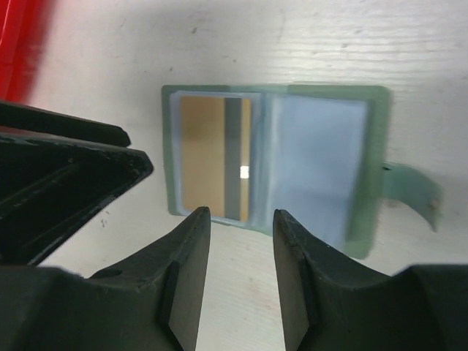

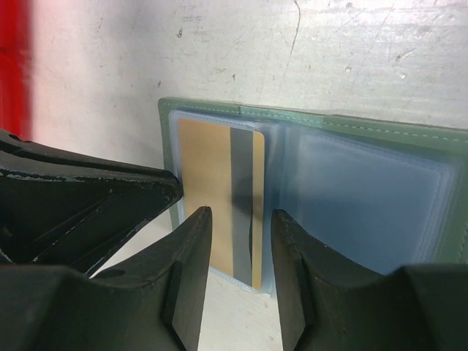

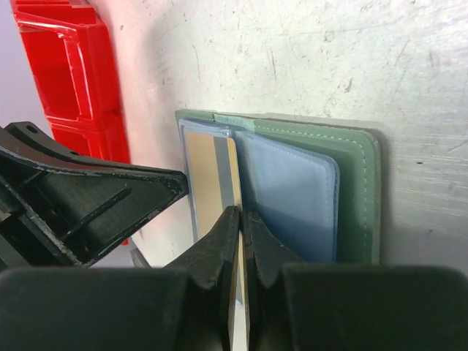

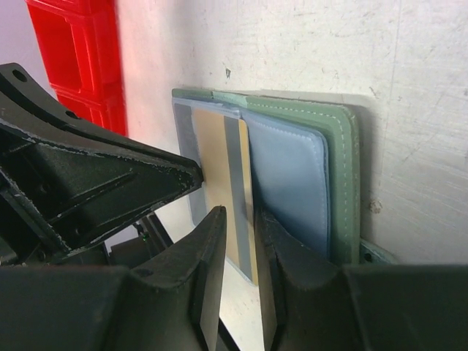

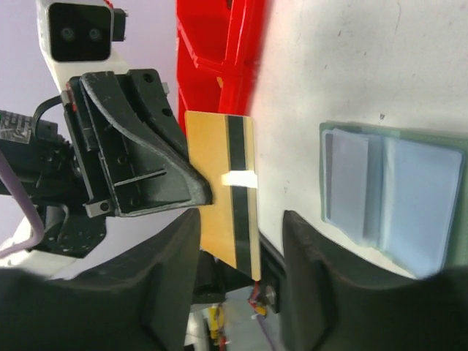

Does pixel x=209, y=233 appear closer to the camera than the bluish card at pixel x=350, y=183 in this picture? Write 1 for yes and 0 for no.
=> 1
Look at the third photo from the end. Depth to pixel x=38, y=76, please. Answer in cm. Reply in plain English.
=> Pixel x=38, y=76 lies at roughly 43.7 centimeters from the camera.
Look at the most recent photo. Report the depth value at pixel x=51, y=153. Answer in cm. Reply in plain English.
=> Pixel x=51, y=153 is at a depth of 26.9 centimeters.
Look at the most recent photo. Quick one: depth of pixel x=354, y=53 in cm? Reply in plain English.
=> In camera coordinates, pixel x=354, y=53 has a depth of 25.6 centimeters.
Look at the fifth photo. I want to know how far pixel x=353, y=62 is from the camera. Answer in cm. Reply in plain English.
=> The camera is separated from pixel x=353, y=62 by 26.1 centimeters.
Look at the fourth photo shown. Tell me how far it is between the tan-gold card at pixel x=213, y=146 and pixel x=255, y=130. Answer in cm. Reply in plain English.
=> Straight-line distance, the tan-gold card at pixel x=213, y=146 to pixel x=255, y=130: 4.4 centimeters.
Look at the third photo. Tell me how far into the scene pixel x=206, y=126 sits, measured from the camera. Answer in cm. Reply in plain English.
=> The z-distance from the camera to pixel x=206, y=126 is 16.5 centimeters.
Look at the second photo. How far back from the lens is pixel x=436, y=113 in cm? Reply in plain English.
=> The depth of pixel x=436, y=113 is 10.4 centimeters.
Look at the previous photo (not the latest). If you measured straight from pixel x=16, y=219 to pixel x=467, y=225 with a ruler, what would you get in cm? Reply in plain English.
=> Measured point to point, pixel x=16, y=219 and pixel x=467, y=225 are 19.3 centimeters apart.
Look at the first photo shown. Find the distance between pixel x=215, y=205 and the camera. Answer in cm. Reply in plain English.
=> Along the camera's viewing axis, pixel x=215, y=205 is 24.9 centimeters out.
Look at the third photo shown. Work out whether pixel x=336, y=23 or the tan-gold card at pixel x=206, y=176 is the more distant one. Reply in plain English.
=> For pixel x=336, y=23 versus the tan-gold card at pixel x=206, y=176, the deeper object is the tan-gold card at pixel x=206, y=176.
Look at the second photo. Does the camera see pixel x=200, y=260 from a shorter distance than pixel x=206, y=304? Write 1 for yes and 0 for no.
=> 1
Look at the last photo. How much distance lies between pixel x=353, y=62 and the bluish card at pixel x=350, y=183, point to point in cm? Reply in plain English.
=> The real-world distance between pixel x=353, y=62 and the bluish card at pixel x=350, y=183 is approximately 10.4 centimeters.
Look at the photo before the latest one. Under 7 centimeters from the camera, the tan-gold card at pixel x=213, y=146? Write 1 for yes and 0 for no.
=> 0
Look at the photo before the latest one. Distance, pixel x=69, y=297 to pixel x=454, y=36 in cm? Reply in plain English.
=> The direct distance between pixel x=69, y=297 and pixel x=454, y=36 works out to 7.9 centimeters.
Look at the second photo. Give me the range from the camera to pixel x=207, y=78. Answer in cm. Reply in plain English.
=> Pixel x=207, y=78 sits 16.0 centimeters from the camera.
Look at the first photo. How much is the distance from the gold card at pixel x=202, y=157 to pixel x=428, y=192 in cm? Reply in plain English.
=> From the gold card at pixel x=202, y=157 to pixel x=428, y=192 it is 15.3 centimeters.
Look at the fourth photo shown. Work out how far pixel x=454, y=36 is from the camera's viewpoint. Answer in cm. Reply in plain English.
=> From the lens, pixel x=454, y=36 is about 6.2 centimeters away.
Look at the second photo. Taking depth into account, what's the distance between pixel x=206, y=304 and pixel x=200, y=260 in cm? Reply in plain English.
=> In the real scene, pixel x=206, y=304 and pixel x=200, y=260 are separated by 14.4 centimeters, point to point.
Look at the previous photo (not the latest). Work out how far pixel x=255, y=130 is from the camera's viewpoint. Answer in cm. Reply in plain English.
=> The estimated depth of pixel x=255, y=130 from the camera is 12.7 centimeters.
